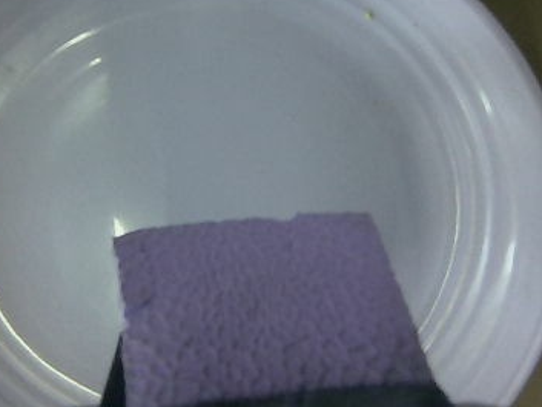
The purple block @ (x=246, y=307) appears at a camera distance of 138 millimetres.
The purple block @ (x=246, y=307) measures 54 millimetres across.
